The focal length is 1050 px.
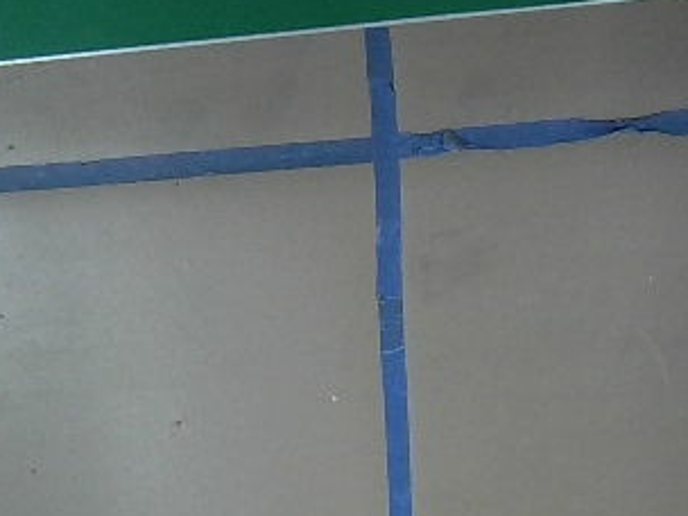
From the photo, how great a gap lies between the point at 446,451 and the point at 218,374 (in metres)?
0.104

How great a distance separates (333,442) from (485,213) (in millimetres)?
115

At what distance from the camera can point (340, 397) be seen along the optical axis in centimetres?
44.2

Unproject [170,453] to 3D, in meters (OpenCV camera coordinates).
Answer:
(-0.074, 0.084, 0.443)

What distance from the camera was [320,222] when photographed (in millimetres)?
424

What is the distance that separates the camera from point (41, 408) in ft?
1.425

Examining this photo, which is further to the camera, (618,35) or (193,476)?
(193,476)

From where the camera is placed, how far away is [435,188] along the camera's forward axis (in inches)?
16.70

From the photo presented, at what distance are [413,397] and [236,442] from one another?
7.8 cm

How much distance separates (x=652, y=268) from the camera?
17.24 inches

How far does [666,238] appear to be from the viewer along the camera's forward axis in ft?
1.428

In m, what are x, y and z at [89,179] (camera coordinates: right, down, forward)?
(-0.101, -0.031, 0.414)

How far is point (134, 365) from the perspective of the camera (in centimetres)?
43.3

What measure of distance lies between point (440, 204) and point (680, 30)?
11.0cm

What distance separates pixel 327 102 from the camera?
413 mm

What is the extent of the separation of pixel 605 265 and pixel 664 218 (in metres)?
0.029

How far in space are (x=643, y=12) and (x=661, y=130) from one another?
0.149ft

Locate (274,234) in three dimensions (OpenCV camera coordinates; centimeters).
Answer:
(-2.8, -0.9, 42.4)

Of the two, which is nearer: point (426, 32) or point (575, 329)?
point (426, 32)

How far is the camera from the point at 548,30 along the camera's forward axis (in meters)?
0.413

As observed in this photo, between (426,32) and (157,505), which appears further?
(157,505)
